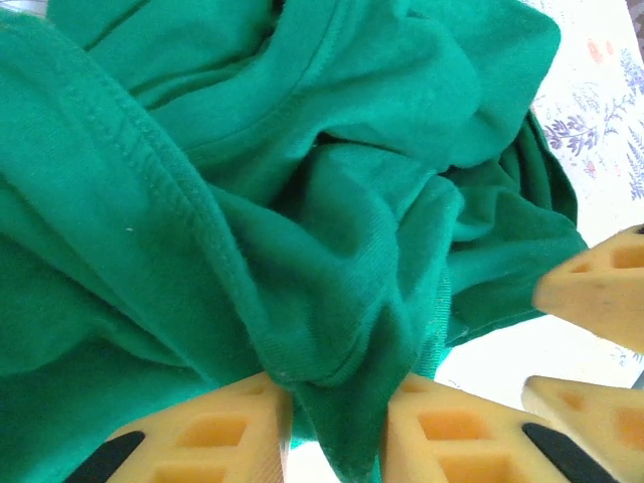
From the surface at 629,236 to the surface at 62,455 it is 181 millimeters.
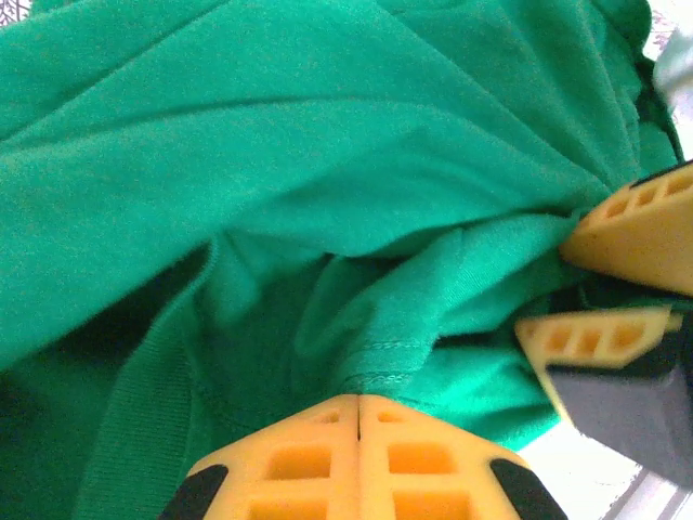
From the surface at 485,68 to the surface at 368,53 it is 63 millimeters.
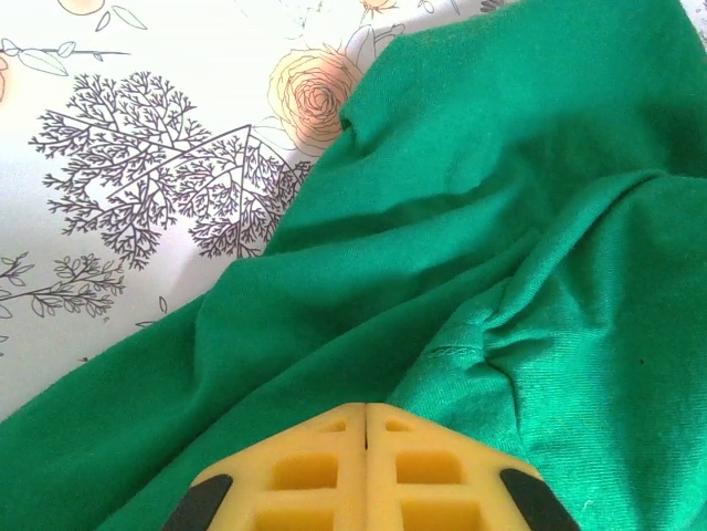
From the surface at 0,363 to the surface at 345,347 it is 90 millimeters.
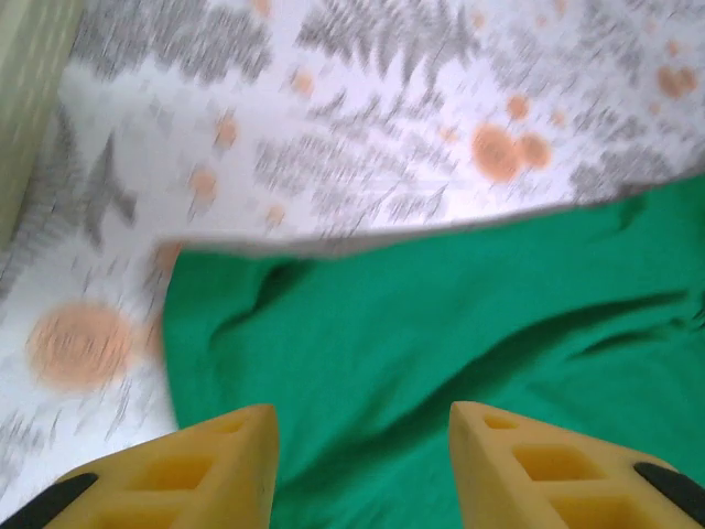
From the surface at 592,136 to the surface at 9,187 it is 416 millimeters.
